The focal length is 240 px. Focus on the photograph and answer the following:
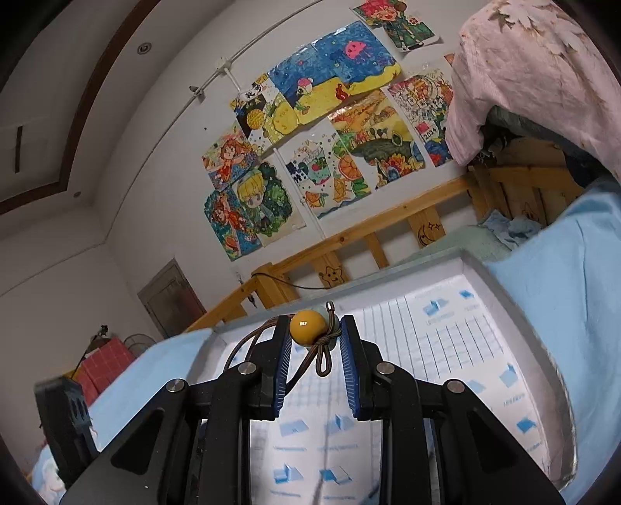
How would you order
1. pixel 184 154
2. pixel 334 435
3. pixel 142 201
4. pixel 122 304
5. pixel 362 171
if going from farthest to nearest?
pixel 122 304
pixel 142 201
pixel 184 154
pixel 362 171
pixel 334 435

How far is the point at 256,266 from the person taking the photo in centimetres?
122.3

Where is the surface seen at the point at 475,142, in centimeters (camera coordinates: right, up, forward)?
(44.7, 33.0, 48.2)

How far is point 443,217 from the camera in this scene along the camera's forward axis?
81.2cm

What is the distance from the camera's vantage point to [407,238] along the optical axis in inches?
35.25

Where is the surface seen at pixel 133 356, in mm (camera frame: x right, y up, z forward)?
(-1596, -829, 1571)

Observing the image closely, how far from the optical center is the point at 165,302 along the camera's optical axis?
1.700 meters

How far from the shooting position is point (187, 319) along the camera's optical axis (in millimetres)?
1657

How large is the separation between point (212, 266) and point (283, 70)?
113.0cm

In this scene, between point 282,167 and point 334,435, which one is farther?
point 282,167

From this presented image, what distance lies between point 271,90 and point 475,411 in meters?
1.181

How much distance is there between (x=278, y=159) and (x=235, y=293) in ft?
2.001

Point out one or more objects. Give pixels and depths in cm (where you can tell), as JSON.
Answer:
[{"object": "tray", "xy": [462, 268], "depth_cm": 21.9}, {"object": "yellow bead", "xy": [307, 326], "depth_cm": 11.2}, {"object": "brown cord", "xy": [261, 328]}]

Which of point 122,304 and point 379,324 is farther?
point 122,304

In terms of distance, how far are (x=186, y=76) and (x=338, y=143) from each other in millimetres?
1056

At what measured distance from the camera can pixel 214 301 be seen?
4.746 ft

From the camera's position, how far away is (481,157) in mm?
541

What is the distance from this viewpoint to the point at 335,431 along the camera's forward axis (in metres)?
0.154
